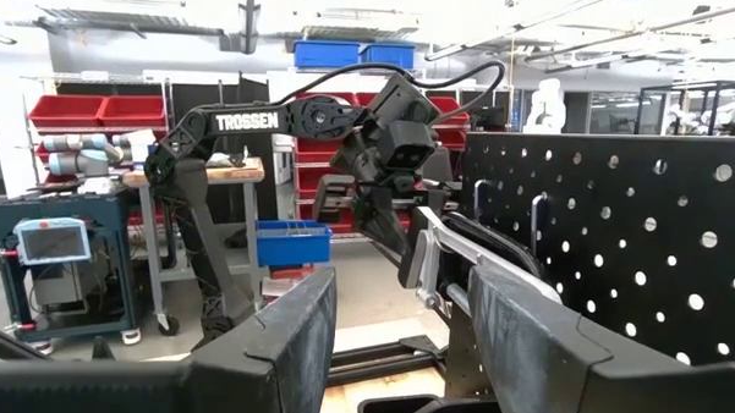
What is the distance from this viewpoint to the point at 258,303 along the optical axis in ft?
8.183

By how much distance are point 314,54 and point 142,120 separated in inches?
61.90

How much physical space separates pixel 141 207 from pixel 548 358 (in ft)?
9.387

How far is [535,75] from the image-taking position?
17.038 feet

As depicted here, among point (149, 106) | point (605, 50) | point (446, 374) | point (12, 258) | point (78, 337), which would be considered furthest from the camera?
point (605, 50)

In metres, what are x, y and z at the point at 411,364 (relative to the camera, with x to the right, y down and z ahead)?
(0.080, 0.288, 0.710)

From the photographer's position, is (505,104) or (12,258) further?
(505,104)

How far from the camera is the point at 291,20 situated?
466.5 cm

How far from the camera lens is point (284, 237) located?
2.614 metres

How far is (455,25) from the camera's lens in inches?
189.40

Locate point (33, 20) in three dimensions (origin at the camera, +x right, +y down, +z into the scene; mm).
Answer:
(-3656, -2042, 4291)

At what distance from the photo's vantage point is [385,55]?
11.371 feet

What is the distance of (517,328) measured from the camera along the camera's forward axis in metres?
0.077

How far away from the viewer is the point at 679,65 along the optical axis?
16.968 ft

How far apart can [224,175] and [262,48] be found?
3388 mm

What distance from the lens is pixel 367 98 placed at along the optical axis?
11.592 feet

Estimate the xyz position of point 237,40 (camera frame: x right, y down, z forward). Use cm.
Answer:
(-163.4, -208.7, 496.4)

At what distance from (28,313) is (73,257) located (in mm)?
426

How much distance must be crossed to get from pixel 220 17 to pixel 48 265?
3.248 metres

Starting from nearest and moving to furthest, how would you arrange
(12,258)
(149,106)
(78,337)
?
(12,258), (78,337), (149,106)

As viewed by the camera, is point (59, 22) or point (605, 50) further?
point (605, 50)

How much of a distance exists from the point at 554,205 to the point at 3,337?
687 millimetres

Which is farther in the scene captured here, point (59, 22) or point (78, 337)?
point (59, 22)
